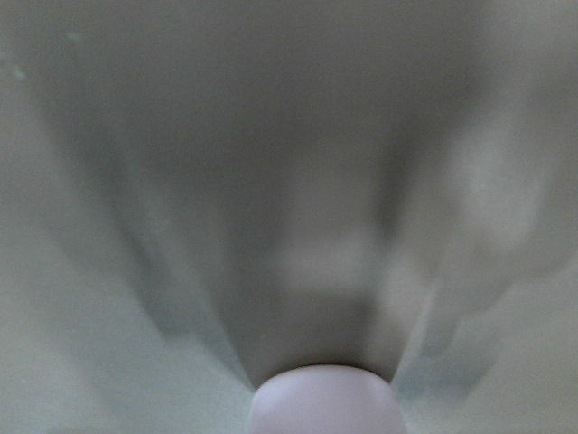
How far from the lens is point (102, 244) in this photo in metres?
0.108

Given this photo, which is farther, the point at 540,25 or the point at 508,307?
the point at 508,307

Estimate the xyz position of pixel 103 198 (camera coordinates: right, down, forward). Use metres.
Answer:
(-0.043, -0.004, 0.097)

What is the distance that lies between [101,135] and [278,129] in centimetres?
3.6

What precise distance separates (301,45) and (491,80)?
3.6 centimetres

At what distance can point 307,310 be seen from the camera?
132 millimetres

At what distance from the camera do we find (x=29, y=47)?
7.2 cm

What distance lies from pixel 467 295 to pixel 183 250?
0.085 m

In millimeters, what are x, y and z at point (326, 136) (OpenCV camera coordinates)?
(7, -16, 86)

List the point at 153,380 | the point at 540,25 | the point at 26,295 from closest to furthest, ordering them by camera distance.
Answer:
the point at 540,25 → the point at 26,295 → the point at 153,380

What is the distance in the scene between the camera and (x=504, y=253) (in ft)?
0.370

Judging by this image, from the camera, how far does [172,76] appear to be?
0.251 ft

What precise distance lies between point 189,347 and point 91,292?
0.041 meters

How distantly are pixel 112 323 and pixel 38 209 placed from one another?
2.01 inches

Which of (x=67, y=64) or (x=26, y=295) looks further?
(x=26, y=295)

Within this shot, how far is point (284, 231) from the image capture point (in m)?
0.105

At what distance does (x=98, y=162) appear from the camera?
0.090m

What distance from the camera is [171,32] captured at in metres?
0.071

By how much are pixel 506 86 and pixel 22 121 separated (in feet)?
0.309

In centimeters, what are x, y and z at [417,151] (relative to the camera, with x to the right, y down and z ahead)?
(2.7, -1.4, 8.9)

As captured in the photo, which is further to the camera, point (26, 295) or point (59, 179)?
point (26, 295)

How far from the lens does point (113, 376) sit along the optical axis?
162 mm

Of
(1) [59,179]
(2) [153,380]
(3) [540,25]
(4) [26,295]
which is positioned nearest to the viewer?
(3) [540,25]
